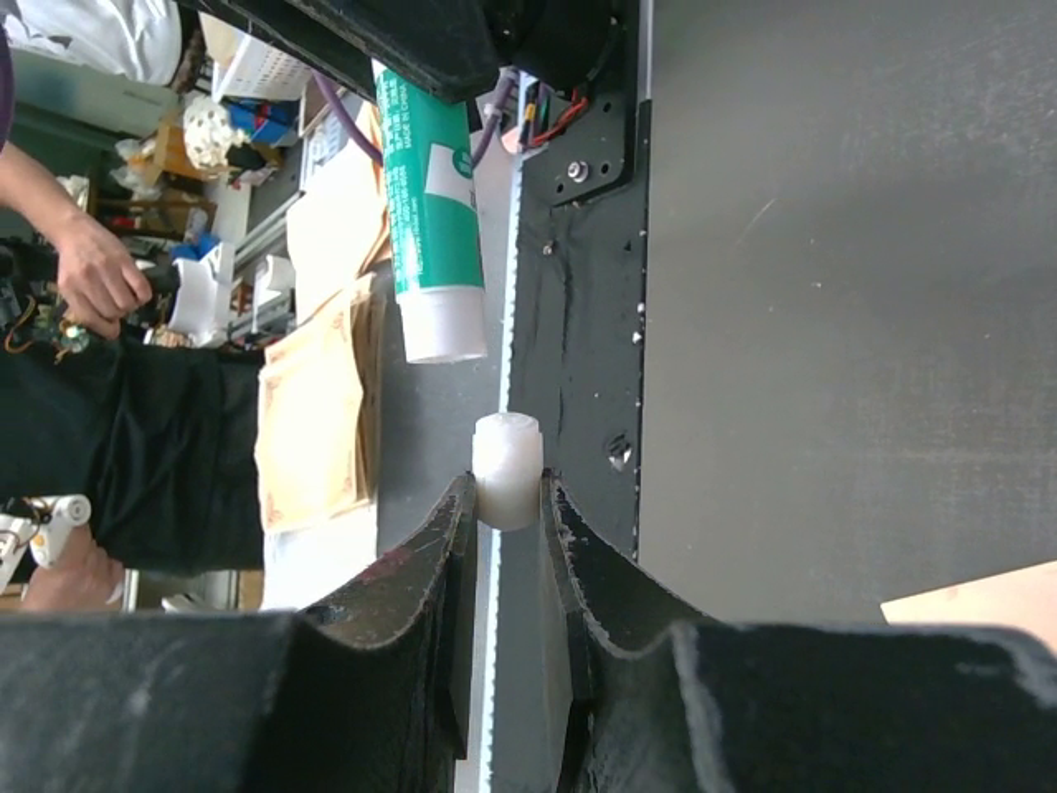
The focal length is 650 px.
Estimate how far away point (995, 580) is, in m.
0.23
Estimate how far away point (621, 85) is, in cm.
38.8
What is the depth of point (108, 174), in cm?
425.3
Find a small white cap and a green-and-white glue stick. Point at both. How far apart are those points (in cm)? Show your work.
Small white cap: pixel (507, 441), depth ≈ 14.2 cm
Green-and-white glue stick: pixel (438, 276), depth ≈ 13.2 cm
Difference across the image ≈ 3.7 cm
Depth difference = 14.2 - 13.2 = 1.0 cm
Distance = √(difference across the image² + depth difference²) = √(3.7² + 1.0²) = 3.8 cm
